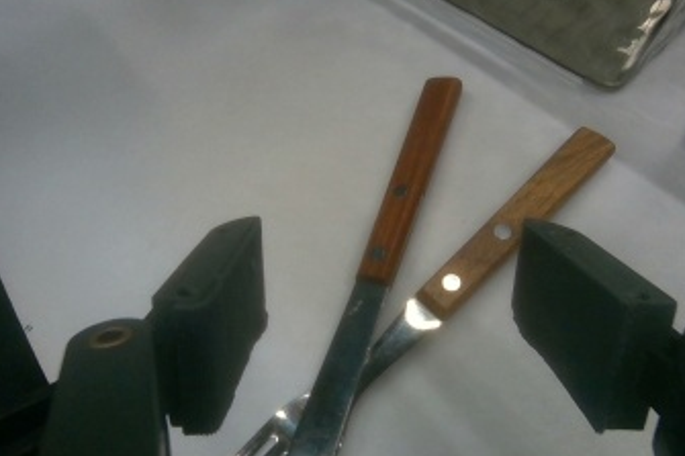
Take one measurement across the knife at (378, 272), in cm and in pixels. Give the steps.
Actual span ≈ 1.2 cm
Edges: (361, 266), (394, 278)
Span in the image = √((394 − 361)² + (278 − 266)²) = 35 px
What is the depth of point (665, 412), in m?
0.064
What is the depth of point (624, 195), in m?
0.171
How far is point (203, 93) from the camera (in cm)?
21.8
